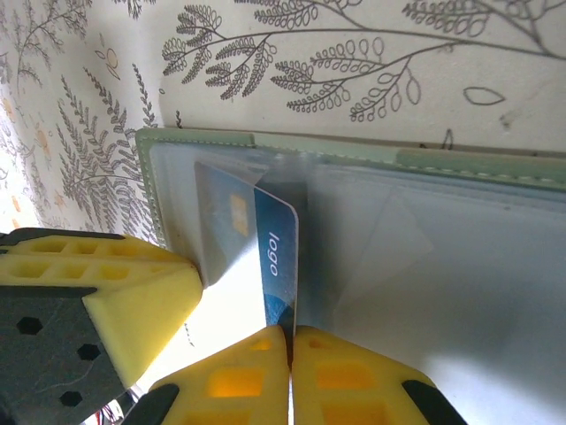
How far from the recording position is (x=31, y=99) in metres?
0.211

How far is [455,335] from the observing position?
7.7cm

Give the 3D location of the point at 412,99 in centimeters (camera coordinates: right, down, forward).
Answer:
(2.5, -2.2, 6.9)

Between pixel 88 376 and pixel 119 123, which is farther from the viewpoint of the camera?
pixel 119 123

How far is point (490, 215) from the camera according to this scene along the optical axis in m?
0.064

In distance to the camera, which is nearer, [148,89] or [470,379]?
[470,379]

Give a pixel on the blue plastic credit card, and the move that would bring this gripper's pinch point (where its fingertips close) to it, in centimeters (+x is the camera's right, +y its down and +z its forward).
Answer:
(276, 257), offset (-0.3, -2.5, -0.8)

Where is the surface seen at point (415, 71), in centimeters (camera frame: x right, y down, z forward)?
(2.5, -2.7, 6.7)

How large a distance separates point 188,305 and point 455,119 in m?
0.104

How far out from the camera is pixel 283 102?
0.293 ft

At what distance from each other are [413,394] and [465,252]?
2.9cm

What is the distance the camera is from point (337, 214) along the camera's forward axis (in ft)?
0.281

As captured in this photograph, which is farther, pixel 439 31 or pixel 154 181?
pixel 154 181

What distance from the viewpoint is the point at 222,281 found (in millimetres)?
129

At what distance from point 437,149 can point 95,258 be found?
0.112 m

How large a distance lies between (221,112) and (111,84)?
0.068 meters

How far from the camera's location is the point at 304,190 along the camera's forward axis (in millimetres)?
89

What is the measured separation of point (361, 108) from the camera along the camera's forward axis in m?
0.076
